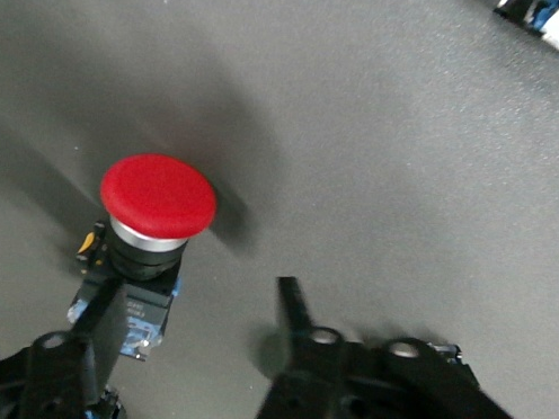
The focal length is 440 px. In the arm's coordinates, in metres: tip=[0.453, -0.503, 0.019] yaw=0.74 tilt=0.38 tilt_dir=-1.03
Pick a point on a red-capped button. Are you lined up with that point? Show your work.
Red-capped button: pixel (148, 233)
Where the gripper would land: (210, 272)
Offset right in the picture ≈ -0.013 m
Offset up in the picture ≈ 0.046 m
Picture right, in the arm's axes = (cos(yaw), sin(yaw)) = (cos(0.74), sin(0.74)) = (0.738, 0.674)
Picture up, in the arm's axes = (-sin(yaw), cos(yaw)) = (-0.674, 0.738)
Move = offset right × picture right + offset up × picture up = -0.013 × (0.738, 0.674) + 0.046 × (-0.674, 0.738) = (-0.041, 0.025) m
Target = tip + move = (0.453, -0.503) + (-0.041, 0.025) = (0.412, -0.478) m
Distance to move = √((-0.041)² + 0.025²) = 0.048 m
Lined up (within 0.02 m)? 0.048 ≥ 0.02, so no
